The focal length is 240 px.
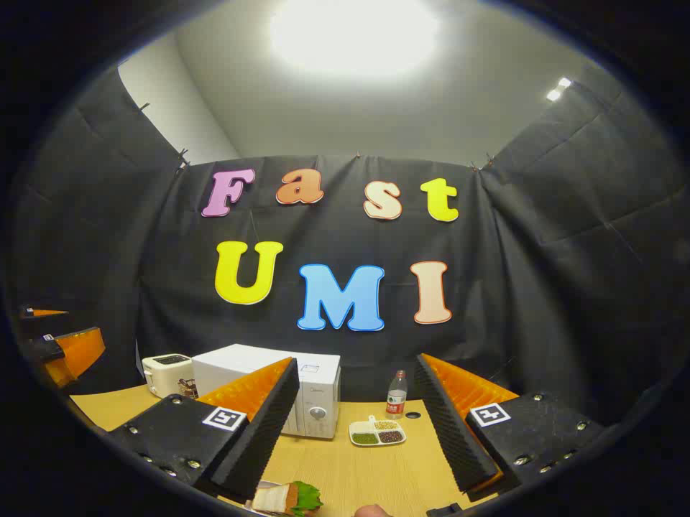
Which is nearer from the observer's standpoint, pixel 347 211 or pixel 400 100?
pixel 347 211

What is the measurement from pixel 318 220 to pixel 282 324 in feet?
1.74

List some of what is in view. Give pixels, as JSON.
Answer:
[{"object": "white toaster", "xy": [167, 373]}, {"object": "food", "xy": [286, 497]}]

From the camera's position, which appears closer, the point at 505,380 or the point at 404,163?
the point at 505,380

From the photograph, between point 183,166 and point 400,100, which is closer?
point 183,166

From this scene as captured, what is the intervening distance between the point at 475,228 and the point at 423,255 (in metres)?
0.33

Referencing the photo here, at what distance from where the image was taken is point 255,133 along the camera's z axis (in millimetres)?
2140

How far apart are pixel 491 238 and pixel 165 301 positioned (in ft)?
5.33

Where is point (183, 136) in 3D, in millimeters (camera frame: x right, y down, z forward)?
(-1539, -1318, 1479)

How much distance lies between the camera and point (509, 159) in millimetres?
807

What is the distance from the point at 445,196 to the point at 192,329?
1.43 metres

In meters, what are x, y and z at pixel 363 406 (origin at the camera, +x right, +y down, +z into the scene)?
(0.062, 0.621, 0.685)

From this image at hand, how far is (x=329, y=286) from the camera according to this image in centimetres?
92.1

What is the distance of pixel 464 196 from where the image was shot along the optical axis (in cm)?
105.2

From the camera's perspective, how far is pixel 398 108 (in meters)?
1.69

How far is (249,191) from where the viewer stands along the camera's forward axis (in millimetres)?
1060

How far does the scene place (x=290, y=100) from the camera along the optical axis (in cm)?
172.1

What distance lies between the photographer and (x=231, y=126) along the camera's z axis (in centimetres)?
199.6
